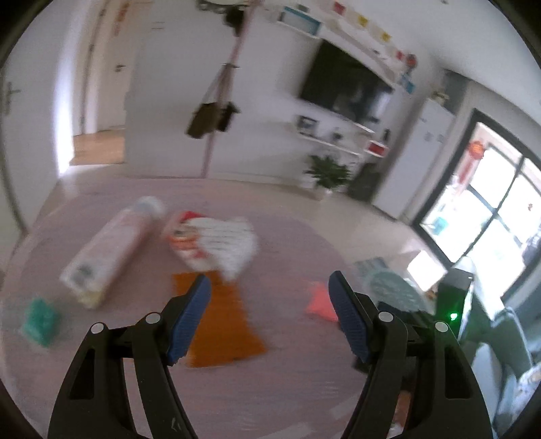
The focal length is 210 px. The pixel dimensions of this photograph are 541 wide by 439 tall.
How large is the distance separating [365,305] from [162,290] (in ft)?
0.676

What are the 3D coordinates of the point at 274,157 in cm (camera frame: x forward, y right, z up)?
(190.2, 3.6, 62.1)

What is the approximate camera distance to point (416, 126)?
1853 mm

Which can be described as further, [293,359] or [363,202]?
[363,202]

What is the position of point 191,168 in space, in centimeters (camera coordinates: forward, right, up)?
(166.7, -68.2, 47.5)

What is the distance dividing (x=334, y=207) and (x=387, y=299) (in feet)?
5.612

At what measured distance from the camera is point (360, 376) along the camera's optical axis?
0.603ft

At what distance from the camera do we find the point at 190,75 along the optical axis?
114.5 centimetres

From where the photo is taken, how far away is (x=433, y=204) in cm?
236.8

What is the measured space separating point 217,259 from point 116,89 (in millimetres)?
3251

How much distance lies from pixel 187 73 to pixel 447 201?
13.400 feet

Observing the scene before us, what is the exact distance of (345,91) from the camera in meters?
1.563

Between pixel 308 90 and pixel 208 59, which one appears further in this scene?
pixel 308 90

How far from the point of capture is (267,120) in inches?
64.00

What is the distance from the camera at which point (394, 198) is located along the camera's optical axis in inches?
94.23

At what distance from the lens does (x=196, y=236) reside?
0.219m
